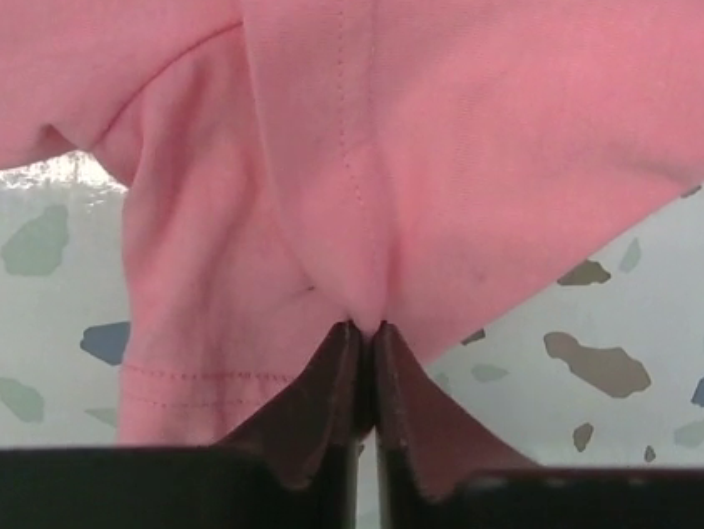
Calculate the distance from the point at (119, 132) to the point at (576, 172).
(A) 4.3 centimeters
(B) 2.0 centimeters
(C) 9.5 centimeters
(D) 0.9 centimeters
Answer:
(C) 9.5 centimeters
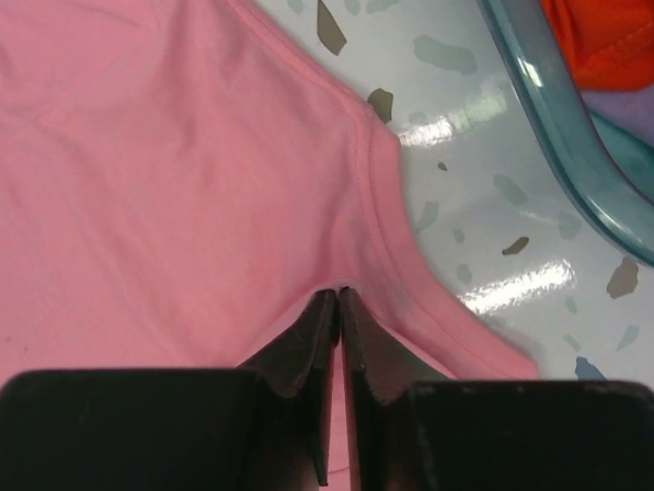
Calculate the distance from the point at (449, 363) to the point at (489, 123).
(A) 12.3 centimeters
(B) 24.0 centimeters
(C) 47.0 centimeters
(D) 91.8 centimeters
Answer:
(A) 12.3 centimeters
